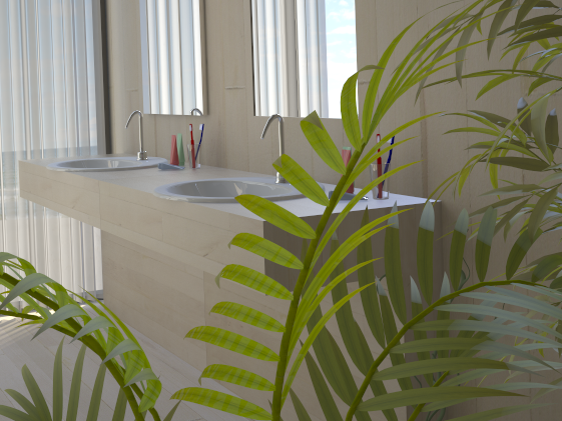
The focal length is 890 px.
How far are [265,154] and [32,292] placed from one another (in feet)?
7.99

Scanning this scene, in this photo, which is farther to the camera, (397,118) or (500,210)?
(397,118)

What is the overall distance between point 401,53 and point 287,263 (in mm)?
1841

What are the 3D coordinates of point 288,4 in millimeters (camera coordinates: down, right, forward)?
(-689, 25, 2924)

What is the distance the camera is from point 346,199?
7.84ft

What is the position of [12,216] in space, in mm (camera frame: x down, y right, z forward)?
(32, -1303, 4262)

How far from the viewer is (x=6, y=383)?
11.1 feet

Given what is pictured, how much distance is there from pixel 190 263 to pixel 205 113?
3.83 ft

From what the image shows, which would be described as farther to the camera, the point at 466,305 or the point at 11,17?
the point at 11,17

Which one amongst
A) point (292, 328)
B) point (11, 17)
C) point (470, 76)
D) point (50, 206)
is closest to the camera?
point (292, 328)

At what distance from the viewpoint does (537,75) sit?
3.66ft

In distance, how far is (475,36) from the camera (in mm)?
2176

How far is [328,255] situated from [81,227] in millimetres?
2527

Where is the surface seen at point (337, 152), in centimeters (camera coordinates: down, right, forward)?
(-4, 4, 63)

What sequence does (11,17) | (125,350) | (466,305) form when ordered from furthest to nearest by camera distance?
(11,17), (466,305), (125,350)

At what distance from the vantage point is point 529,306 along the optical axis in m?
0.87

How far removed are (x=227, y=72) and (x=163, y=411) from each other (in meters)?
1.25

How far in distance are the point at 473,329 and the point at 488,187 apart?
1412 mm

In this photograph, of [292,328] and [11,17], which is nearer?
[292,328]

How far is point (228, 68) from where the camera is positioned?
333 cm

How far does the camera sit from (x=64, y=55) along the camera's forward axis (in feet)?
14.1

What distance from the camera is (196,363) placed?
351cm

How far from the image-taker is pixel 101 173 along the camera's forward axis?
11.1 ft
